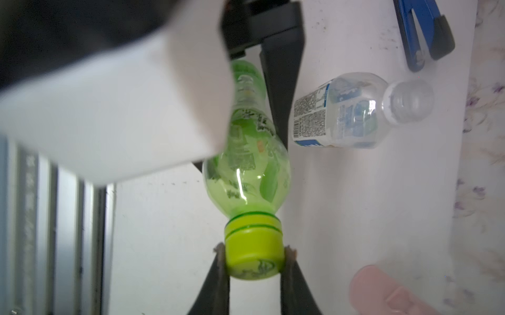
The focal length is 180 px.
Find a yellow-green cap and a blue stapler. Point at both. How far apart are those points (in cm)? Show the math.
Yellow-green cap: pixel (253, 231), depth ≈ 8.4 cm
Blue stapler: pixel (435, 29), depth ≈ 31.6 cm
Offset in the image plane ≈ 40.9 cm
Depth offset = 31.6 - 8.4 = 23.2 cm
Total distance = √(offset in the image plane² + depth offset²) = √(40.9² + 23.2²) = 47.0 cm
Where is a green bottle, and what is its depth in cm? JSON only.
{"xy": [246, 174], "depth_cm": 9.6}
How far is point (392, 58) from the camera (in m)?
0.35
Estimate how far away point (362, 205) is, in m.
0.35
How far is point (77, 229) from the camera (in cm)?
23.5
